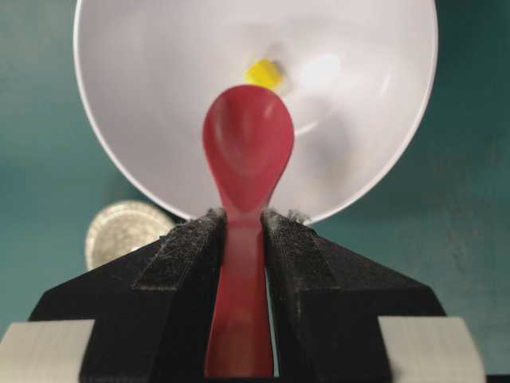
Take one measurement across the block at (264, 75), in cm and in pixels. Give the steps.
Real size ≈ 1.5 cm
Opposite edges: (253, 64), (275, 87)
Size in the image = √((275 - 253)² + (87 - 64)²) = 32 px
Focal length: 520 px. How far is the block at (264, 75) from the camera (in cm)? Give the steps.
Depth = focal length × real size / size in the image = 520 × 1.5 / 32 = 24.4 cm
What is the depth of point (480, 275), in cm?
28.5
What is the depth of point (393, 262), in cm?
29.4
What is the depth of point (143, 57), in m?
0.24
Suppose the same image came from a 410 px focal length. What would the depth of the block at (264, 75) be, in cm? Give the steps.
Depth = focal length × real size / size in the image = 410 × 1.5 / 32 = 19.2 cm
